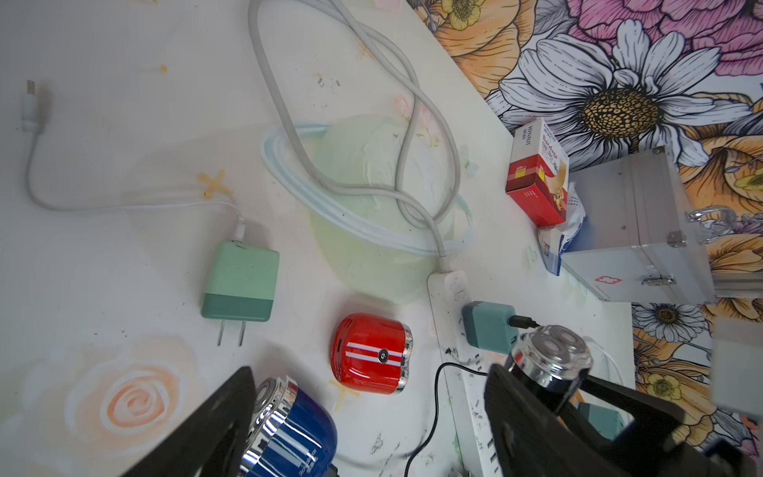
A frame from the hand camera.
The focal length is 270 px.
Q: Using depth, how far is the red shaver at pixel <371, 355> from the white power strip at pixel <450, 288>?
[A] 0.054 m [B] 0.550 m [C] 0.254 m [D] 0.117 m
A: [D] 0.117 m
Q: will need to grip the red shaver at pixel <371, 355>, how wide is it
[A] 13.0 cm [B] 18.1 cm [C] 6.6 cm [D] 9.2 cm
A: [C] 6.6 cm
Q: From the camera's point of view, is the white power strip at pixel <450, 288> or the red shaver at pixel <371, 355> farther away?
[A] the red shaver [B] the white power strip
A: [B] the white power strip
